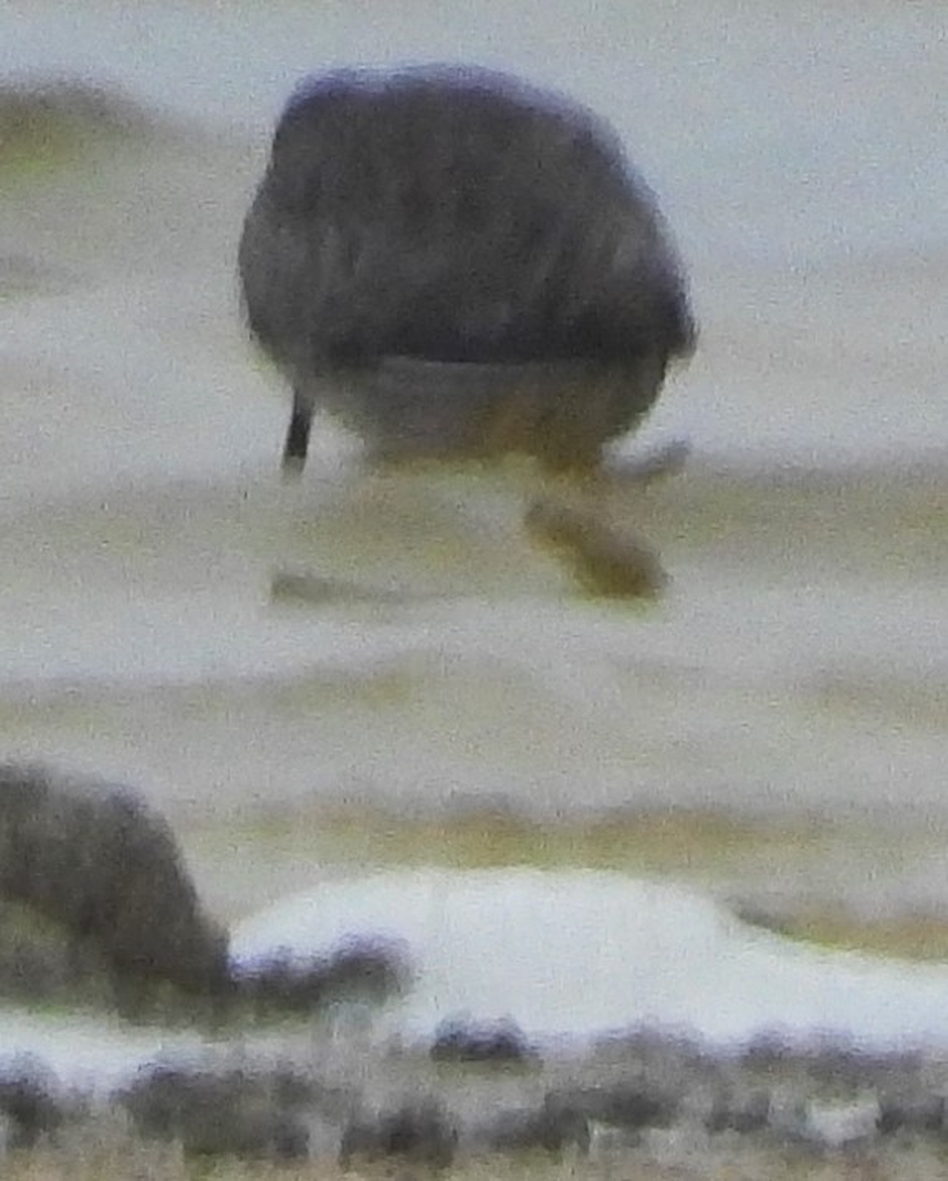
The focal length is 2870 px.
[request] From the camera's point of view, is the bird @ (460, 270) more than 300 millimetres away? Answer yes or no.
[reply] yes
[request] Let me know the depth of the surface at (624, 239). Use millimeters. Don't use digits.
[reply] seven hundred two millimetres
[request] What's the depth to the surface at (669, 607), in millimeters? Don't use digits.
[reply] seven hundred five millimetres
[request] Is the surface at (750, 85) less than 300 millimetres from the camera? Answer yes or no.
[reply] no
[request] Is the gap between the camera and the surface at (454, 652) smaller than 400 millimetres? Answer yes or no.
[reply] no
